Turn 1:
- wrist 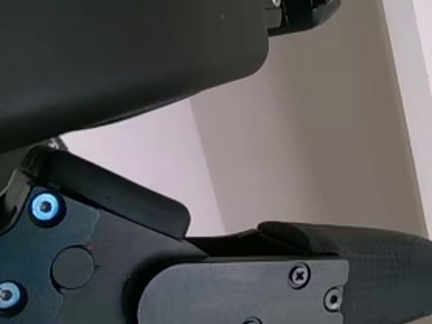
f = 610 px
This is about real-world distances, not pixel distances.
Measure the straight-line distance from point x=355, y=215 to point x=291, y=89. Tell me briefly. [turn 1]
Around 153 millimeters, point to point.

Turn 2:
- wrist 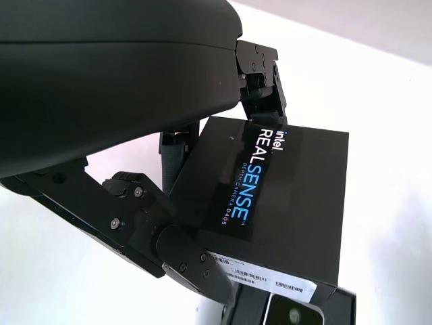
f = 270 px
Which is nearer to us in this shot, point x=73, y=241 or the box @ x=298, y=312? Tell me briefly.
The box @ x=298, y=312, it seems.

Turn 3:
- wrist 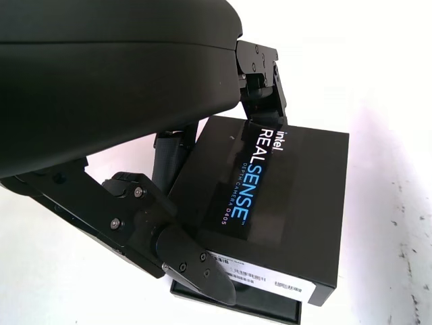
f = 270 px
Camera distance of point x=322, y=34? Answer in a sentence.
Point x=322, y=34 sits about 382 millimeters away.

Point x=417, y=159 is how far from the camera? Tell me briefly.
Estimated at 294 millimeters.

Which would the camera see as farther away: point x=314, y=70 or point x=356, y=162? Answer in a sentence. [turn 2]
Point x=314, y=70 sits farther back.

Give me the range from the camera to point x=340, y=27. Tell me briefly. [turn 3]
390 millimeters, roughly.

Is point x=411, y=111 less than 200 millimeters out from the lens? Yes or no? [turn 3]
no

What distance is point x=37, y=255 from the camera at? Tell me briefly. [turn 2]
Looks like 235 millimeters.

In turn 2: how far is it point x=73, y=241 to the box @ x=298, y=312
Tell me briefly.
~207 millimeters

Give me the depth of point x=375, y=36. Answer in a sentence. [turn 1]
That's 611 millimeters.

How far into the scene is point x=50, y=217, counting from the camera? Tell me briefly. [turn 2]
255 millimeters.

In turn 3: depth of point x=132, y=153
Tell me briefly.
Roughly 279 millimeters from the viewpoint.

